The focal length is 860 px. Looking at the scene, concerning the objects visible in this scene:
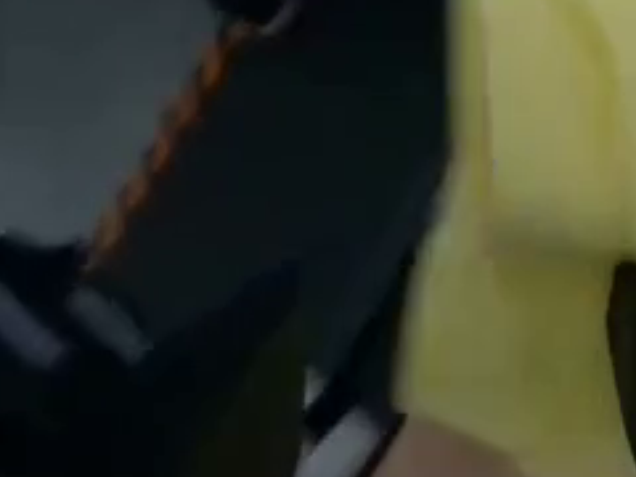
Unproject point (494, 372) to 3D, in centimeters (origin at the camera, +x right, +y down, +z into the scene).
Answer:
(2.5, 1.9, 12.2)

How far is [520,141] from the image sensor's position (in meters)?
0.110

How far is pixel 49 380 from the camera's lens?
0.283m

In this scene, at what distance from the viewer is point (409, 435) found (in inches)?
5.36

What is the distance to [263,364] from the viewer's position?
8.1cm

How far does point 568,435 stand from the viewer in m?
0.120

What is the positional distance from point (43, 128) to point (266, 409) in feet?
3.874

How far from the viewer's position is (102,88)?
3.787ft

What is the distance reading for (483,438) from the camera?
0.125m

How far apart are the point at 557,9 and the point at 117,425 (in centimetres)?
7.7

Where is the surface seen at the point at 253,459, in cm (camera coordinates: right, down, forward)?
(-0.6, 1.9, 7.9)

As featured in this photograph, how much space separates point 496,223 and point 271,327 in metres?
0.040

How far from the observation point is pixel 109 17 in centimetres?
115.2

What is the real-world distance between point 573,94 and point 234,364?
0.197ft

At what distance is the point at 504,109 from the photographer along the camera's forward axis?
4.33 inches

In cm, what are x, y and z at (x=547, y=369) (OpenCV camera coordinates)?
(3.2, 1.8, 11.9)
